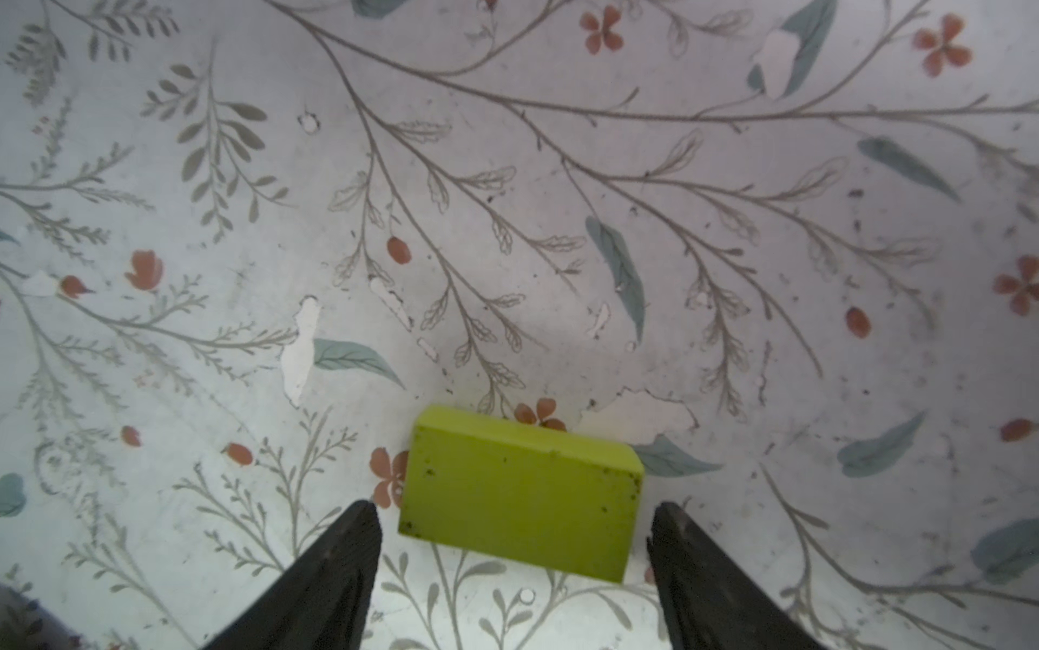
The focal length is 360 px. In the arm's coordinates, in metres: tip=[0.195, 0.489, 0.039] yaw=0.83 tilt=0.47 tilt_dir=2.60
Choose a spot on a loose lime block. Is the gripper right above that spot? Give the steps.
Loose lime block: at (523, 494)
Where the gripper would land: (517, 526)
Error right in the picture ~ 0.002 m
Error up in the picture ~ 0.008 m
Picture right, in the arm's axes = (cos(yaw), sin(yaw)) = (cos(0.83), sin(0.83)) = (0.675, 0.738)
Picture up, in the arm's axes = (-sin(yaw), cos(yaw)) = (-0.738, 0.675)
Move = error right * picture right + error up * picture up = 0.002 * (0.675, 0.738) + 0.008 * (-0.738, 0.675) = (-0.005, 0.007) m
Target = tip + move = (0.195, 0.489) + (-0.005, 0.007) = (0.190, 0.496) m
Distance to move = sqrt((-0.005)**2 + 0.007**2) = 0.009 m
Lined up (within 0.02 m)? 0.009 < 0.02, so yes
